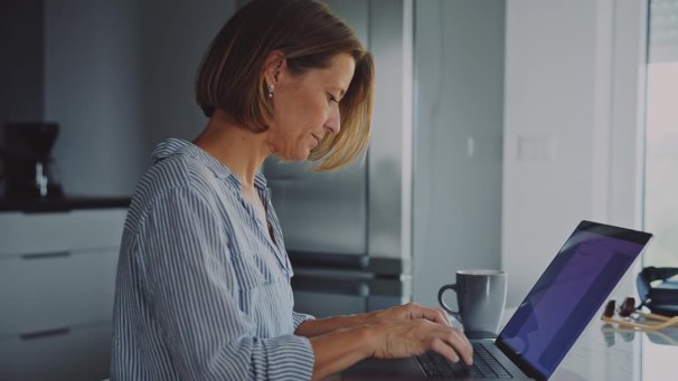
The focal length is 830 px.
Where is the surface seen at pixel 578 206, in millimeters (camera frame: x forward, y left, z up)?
(2592, -758, -49)

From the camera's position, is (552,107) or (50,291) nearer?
(552,107)

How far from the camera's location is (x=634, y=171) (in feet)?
8.52

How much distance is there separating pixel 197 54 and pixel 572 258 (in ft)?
9.26

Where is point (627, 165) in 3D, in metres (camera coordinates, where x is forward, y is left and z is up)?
(2.61, -0.92, 0.08)

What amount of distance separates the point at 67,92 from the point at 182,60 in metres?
0.58

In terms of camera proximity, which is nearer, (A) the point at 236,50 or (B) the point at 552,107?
(A) the point at 236,50

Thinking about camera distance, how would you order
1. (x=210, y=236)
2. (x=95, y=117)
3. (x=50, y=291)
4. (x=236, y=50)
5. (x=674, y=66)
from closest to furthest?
1. (x=210, y=236)
2. (x=236, y=50)
3. (x=674, y=66)
4. (x=50, y=291)
5. (x=95, y=117)

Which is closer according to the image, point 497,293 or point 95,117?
point 497,293

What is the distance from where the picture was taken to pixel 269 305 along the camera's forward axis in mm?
1212

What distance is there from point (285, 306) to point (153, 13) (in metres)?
3.13

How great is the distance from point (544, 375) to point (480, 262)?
184cm

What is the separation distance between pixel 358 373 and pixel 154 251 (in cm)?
31

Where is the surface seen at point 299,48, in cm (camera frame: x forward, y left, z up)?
(126, 6, 22)

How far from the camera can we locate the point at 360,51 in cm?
138

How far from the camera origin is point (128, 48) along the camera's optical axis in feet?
13.7

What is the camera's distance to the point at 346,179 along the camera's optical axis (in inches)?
112

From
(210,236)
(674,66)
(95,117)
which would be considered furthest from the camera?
(95,117)

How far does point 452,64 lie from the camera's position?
285 cm

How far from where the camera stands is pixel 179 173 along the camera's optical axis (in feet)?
3.56

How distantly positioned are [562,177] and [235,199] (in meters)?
1.64

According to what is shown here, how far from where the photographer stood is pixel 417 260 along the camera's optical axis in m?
2.82

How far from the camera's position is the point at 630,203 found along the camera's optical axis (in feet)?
8.52
